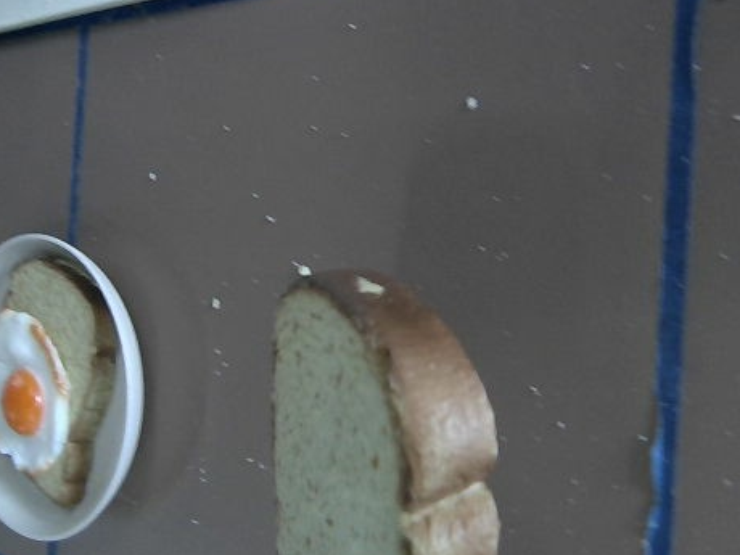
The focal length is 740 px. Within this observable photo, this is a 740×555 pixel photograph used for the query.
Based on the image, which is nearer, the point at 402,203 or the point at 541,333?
the point at 541,333

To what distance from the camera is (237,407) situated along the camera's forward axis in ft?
1.414

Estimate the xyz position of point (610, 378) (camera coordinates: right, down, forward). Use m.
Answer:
(0.101, 0.043, 0.319)

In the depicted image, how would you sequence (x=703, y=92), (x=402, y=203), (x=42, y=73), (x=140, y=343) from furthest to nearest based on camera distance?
1. (x=42, y=73)
2. (x=140, y=343)
3. (x=402, y=203)
4. (x=703, y=92)

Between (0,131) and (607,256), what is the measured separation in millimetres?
467

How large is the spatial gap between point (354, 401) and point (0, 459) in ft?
1.500

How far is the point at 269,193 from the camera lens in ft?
1.369

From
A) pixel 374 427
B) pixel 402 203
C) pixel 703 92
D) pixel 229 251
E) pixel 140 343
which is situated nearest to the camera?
pixel 374 427

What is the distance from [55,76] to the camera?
524 millimetres

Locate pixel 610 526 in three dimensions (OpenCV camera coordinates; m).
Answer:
(0.101, 0.104, 0.320)

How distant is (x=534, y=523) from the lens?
33.8 cm

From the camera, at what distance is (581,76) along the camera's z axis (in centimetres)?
32.3

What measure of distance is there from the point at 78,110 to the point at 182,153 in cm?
11.2

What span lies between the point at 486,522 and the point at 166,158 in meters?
0.368

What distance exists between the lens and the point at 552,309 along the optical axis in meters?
0.331

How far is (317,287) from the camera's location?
0.170 metres

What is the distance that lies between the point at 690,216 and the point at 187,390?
299 millimetres

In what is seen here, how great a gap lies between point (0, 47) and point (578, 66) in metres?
0.455

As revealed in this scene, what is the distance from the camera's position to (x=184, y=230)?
454mm

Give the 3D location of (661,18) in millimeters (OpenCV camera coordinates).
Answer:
(121, -107, 304)

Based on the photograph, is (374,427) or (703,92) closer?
(374,427)

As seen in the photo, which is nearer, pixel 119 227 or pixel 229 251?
pixel 229 251

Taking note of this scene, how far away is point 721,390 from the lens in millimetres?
296
